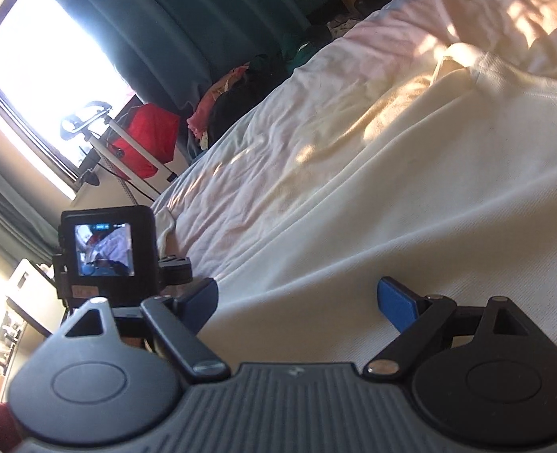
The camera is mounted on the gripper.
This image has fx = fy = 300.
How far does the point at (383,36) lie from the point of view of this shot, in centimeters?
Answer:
Approximately 38.8 centimeters
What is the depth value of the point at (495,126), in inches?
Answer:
Approximately 6.7 inches
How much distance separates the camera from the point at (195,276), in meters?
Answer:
Approximately 0.344 meters
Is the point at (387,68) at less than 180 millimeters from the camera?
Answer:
No
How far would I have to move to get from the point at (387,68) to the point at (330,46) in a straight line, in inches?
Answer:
Approximately 8.7 inches
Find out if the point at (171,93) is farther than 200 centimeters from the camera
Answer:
No
